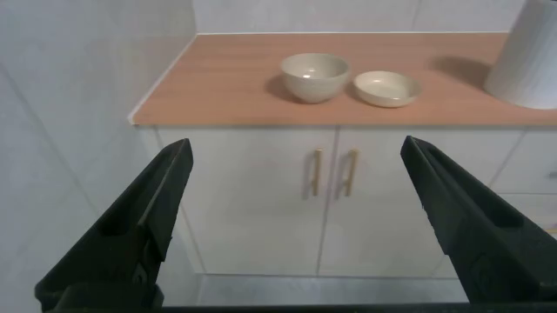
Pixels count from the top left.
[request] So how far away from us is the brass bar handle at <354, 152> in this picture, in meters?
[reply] The depth is 0.610 m.
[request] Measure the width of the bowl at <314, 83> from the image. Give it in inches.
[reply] 4.9 in
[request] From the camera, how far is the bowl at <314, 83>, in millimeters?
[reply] It's 540 mm away.
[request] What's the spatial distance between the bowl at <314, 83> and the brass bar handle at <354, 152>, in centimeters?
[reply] roughly 17.5 cm
